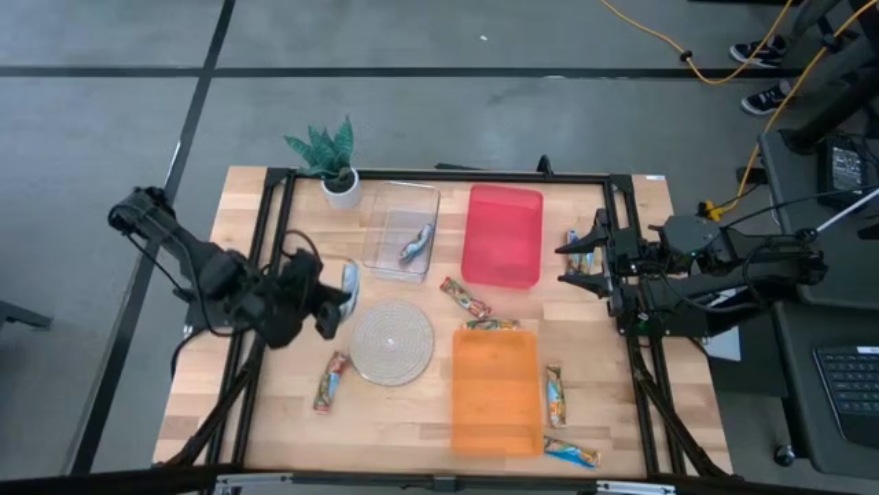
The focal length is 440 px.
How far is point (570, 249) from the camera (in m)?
0.763
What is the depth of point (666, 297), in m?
0.896
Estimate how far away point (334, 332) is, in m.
0.694
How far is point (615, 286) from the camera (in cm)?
69.0
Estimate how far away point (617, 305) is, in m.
0.678
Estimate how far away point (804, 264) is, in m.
0.758
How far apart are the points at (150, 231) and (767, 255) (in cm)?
96.7
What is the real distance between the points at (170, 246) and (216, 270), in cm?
9.1
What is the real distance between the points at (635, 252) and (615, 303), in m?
0.085
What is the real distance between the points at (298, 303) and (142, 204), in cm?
28.1
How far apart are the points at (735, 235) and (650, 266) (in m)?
0.149
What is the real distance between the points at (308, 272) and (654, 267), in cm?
55.5
